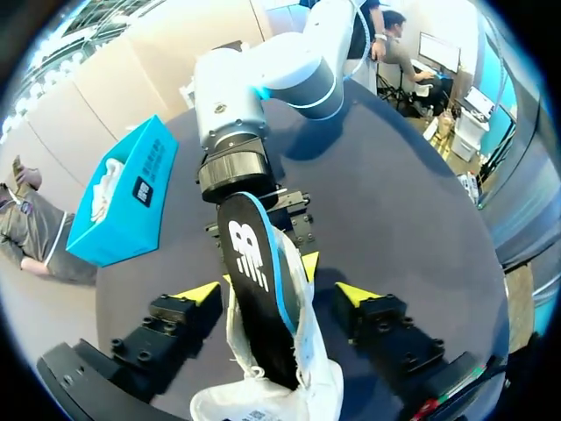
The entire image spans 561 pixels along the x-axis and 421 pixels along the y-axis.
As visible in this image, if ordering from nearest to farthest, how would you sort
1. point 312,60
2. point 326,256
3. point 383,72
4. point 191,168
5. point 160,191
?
point 312,60
point 326,256
point 160,191
point 191,168
point 383,72

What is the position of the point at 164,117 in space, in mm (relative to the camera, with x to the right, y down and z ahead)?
(-1532, -1300, 1890)

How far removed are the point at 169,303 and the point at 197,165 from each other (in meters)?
0.418

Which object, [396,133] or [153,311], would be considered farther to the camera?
[396,133]

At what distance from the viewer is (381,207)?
26.1cm

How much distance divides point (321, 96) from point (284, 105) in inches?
10.93

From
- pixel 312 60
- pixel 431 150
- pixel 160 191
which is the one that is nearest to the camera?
pixel 312 60

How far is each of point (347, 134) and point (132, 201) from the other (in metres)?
0.465

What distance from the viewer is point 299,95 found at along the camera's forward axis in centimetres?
22.1

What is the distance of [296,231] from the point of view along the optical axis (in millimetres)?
209

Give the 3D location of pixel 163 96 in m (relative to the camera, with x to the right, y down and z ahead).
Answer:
(-1.474, -1.521, 1.665)

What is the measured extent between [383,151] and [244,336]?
380mm

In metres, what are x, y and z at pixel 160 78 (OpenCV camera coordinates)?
(-1.424, -1.649, 1.433)

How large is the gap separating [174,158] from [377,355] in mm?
591

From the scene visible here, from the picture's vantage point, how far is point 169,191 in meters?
0.400

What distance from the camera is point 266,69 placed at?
7.26 inches

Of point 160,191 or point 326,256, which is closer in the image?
point 326,256

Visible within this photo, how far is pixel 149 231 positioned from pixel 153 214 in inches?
1.77

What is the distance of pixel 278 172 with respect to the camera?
0.342 meters

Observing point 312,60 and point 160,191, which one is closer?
point 312,60

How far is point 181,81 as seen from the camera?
1547mm

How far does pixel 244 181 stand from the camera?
0.156m

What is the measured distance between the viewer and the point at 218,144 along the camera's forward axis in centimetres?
20.5
